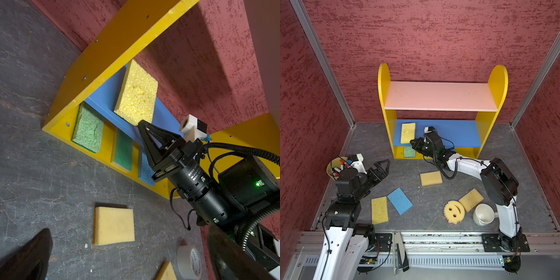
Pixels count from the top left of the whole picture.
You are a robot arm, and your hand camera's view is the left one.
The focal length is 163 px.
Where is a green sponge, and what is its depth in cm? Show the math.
Location: (88, 131)
Edge pixels: (75, 124), (103, 131)
Size in pixels = sqrt((103 - 75)**2 + (131 - 124)**2) = 29 px
True size ~ 7.3 cm
Distance from the camera = focal length * true size / size in pixels = 163 * 7.3 / 29 = 41.0 cm
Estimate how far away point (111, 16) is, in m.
0.470
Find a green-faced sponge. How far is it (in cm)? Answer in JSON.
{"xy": [122, 151], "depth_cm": 47.1}
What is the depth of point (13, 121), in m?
0.301
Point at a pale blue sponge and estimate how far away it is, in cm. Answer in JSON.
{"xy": [144, 170], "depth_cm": 53.5}
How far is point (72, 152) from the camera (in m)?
0.377
